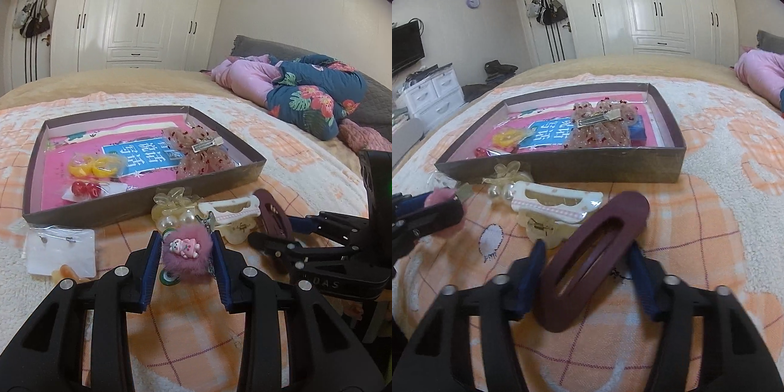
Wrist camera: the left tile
Input: Say the depth of the flowered quilt at (312, 93).
(a) 224.9 cm
(b) 111.7 cm
(c) 55.5 cm
Output: c
Input: By what amount is the surface at (229, 69) deeper than the fluffy pink pom-pom charm at (185, 256)?
(a) 78.5 cm
(b) 353.9 cm
(c) 751.4 cm
(d) 166.7 cm
Output: a
Input: What's the camera's distance to the dotted bow at (202, 154)?
(a) 23.8 cm
(b) 52.1 cm
(c) 113.8 cm
Output: a
